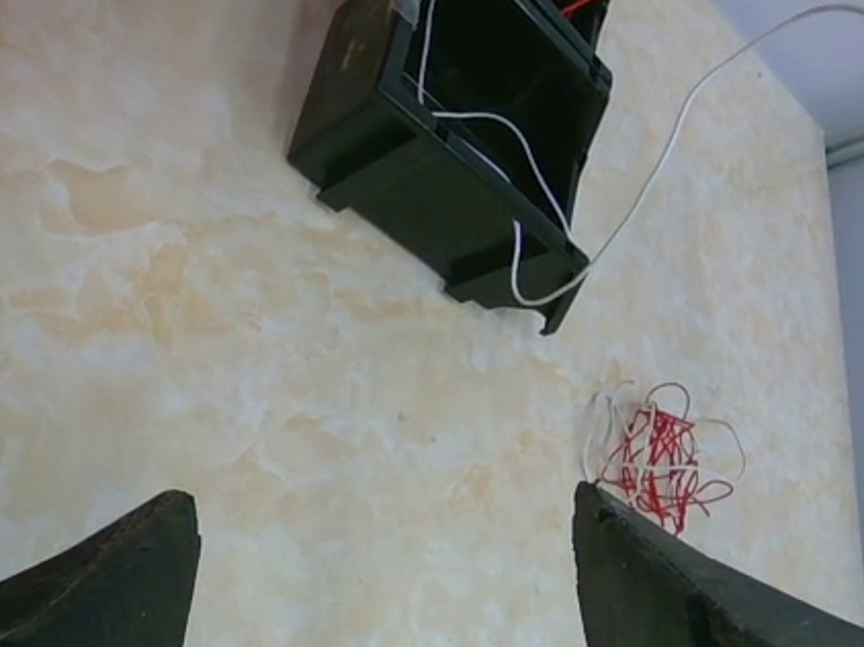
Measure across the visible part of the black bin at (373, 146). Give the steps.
Real span ≈ 14.1 cm
Opposite edges: (379, 227), (566, 27)
Apparent span = √((566 − 379)² + (227 − 27)²) = 274 px
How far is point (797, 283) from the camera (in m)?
0.778
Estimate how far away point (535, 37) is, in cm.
40.3
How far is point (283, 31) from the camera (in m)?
0.384
